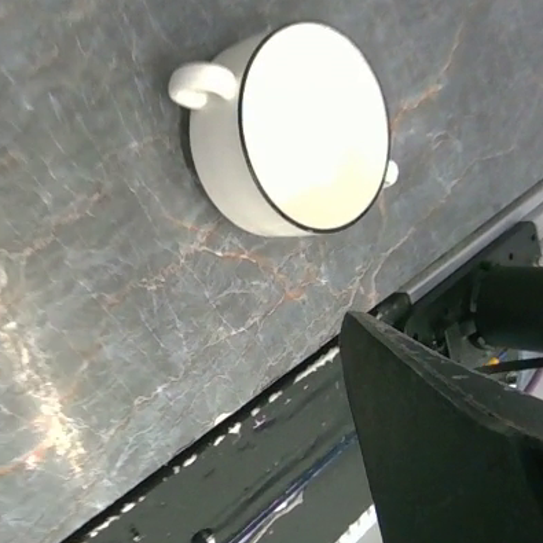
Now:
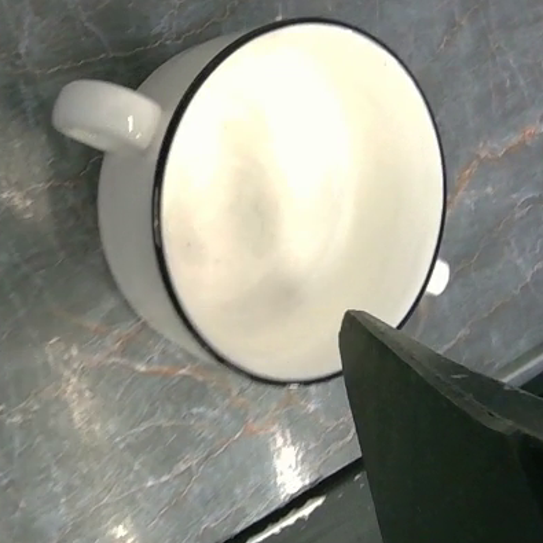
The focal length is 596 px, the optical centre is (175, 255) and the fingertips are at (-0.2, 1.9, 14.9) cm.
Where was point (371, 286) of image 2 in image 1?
[354, 180]
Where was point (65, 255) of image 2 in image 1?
[169, 181]
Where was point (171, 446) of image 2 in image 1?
[242, 307]
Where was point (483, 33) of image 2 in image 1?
[391, 27]
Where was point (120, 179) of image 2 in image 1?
[208, 123]
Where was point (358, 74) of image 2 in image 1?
[333, 54]
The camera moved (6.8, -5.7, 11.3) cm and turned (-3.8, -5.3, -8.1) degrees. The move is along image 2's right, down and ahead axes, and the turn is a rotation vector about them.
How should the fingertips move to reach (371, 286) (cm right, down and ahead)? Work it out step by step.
Same point in image 1: (354, 180)
Lens distortion: small
Corrected for the turn = (354, 180) rotated by (3.8, 5.3, 8.1) degrees = (430, 168)
Disparity in y = 168 − 286 = -118 px
Pixels from centre = 168 − 255 = -87 px
Depth = (focal length × move down − pixels from centre × move ahead) ÷ disparity = (596 × (-5.7) − (-87) × 11.3) ÷ (-118) = (-3397.2 − (-983.1)) ÷ (-118) = -2414.1 ÷ (-118) = 20.5 cm
Right of the camera = (x − centre x) × depth ÷ focal length = (371 − 175) × 20.5 ÷ 596 = 6.7 cm
Down from the camera = (y − centre y) × depth ÷ focal length = (286 − 255) × 20.5 ÷ 596 = 1.1 cm
Offset = (right, down, depth) − fingertips = (6.7, 1.1, 20.5) − (-0.2, 1.9, 14.9) = (6.9, -0.8, 5.6) cm
Is that point where the fingertips would close? no
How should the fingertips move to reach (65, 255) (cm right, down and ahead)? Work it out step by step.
Same point in image 1: (169, 181)
Lens distortion: small
Corrected for the turn = (169, 181) rotated by (3.8, 5.3, 8.1) degrees = (238, 144)
Disparity in x = 238 − 65 = 173 px
Pixels from centre = 238 − 175 = 63 px
Depth = (focal length × move right − pixels from centre × move ahead) ÷ disparity = (596 × 6.8 − 63 × 11.3) ÷ 173 = (4052.8 − 711.9) ÷ 173 = 3340.9 ÷ 173 = 19.3 cm
Right of the camera = (x − centre x) × depth ÷ focal length = (65 − 175) × 19.3 ÷ 596 = -3.6 cm
Down from the camera = (y − centre y) × depth ÷ focal length = (255 − 255) × 19.3 ÷ 596 = 0.0 cm
Offset = (right, down, depth) − fingertips = (-3.6, 0.0, 19.3) − (-0.2, 1.9, 14.9) = (-3.4, -1.9, 4.4) cm
Is that point where the fingertips would close? no
